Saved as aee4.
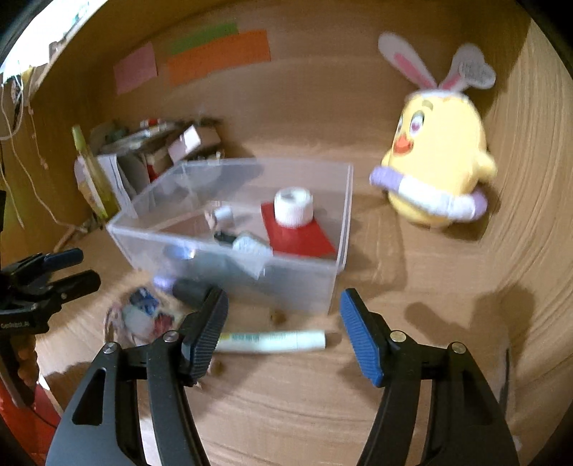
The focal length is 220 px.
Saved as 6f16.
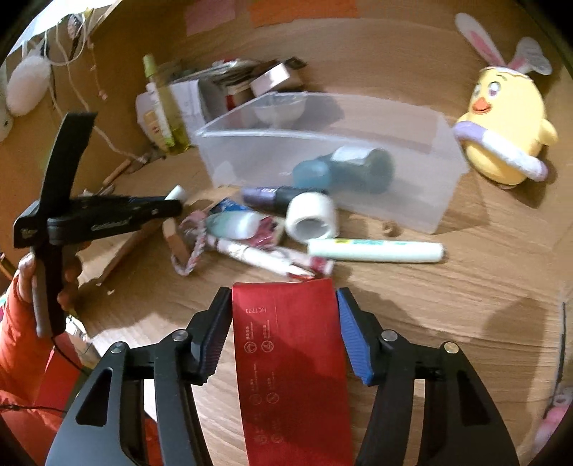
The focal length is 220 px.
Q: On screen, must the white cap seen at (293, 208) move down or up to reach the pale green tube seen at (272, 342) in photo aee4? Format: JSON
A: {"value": "down"}
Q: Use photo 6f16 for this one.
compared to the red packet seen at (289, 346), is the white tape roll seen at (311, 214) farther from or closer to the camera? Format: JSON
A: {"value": "farther"}
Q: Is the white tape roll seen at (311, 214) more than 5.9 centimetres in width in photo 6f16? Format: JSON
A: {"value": false}
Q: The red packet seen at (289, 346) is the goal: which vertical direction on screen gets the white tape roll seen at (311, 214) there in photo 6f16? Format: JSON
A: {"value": "down"}
